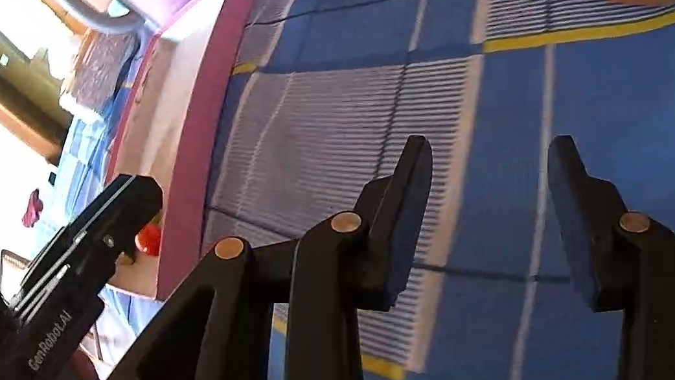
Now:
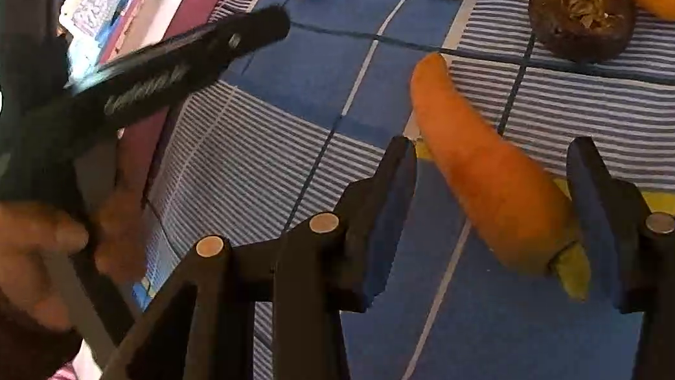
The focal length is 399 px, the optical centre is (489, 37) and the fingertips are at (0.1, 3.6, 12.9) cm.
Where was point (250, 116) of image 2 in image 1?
[316, 87]
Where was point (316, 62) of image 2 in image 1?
[371, 25]
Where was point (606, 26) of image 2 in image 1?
out of view
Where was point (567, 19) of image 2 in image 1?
out of view
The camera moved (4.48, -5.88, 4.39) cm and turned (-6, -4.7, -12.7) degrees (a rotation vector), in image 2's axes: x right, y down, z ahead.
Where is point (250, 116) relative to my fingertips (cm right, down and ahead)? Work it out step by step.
Match in image 1: (316, 87)
Lens distortion: too large to triangulate
Depth ≈ 18.9 cm
Right of the camera ≈ -13.2 cm
Down from the camera ≈ 4.3 cm
Offset = (right, down, depth) − fingertips = (-13.2, 4.3, 18.9) − (0.1, 3.6, 12.9) = (-13.3, 0.7, 6.0) cm
Would closing now pinch that exact spot? no
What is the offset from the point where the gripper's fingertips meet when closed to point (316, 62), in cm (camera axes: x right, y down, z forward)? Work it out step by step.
Match in image 1: (371, 25)
Lens distortion: small
Without the rotation = (371, 25) rotated by (6, 4.7, 12.7) degrees = (414, -38)
Disparity in y = -38 − 62 = -100 px
Pixels from centre = -38 − 37 = -75 px
Depth = (focal length × move down − pixels from centre × move ahead) / disparity = (399 × (-5.88) − (-75) × 4.39) / (-100) = (-2346.12 − (-329.25)) / (-100) = -2016.87 / (-100) = 20.2 cm
Right of the camera ≈ -9.4 cm
Down from the camera ≈ 1.3 cm
Offset = (right, down, depth) − fingertips = (-9.4, 1.3, 20.2) − (0.1, 3.6, 12.9) = (-9.5, -2.3, 7.3) cm
Would closing now pinch that exact spot? no
